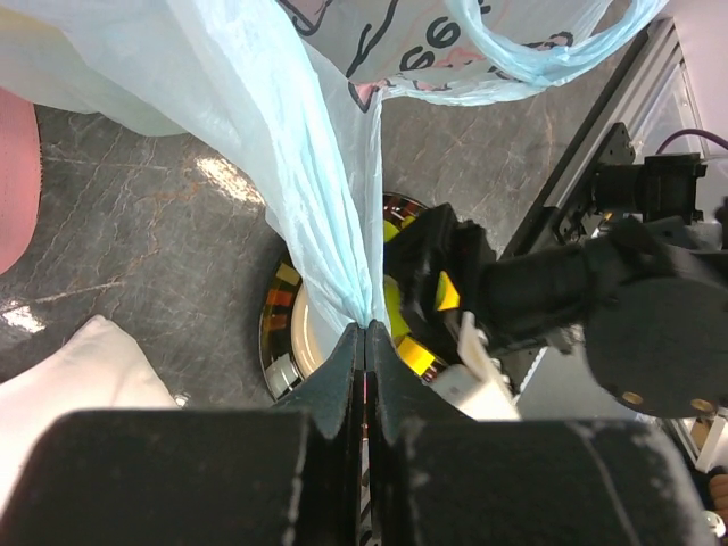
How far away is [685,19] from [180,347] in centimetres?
81.6

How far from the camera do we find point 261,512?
0.095 feet

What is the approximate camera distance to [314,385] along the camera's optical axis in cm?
9.1

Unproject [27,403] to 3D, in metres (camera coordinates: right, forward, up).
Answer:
(-0.189, 0.243, -0.071)

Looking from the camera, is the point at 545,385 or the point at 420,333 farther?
the point at 545,385

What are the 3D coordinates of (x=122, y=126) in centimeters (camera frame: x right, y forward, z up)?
(-15.9, 28.3, 9.5)

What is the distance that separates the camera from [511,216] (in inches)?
20.30

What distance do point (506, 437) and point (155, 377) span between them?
33.0 centimetres

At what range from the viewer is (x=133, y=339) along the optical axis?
0.982 feet

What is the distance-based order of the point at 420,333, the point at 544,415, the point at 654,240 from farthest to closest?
the point at 544,415 → the point at 420,333 → the point at 654,240

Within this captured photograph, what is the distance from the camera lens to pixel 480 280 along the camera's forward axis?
259 mm

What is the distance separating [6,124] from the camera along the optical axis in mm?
219

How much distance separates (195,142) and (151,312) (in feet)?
0.400

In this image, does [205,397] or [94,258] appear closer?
[94,258]

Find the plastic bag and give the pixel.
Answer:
(284, 148)

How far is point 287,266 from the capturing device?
0.337 metres

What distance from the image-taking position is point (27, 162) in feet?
0.738

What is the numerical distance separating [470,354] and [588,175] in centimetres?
46.5
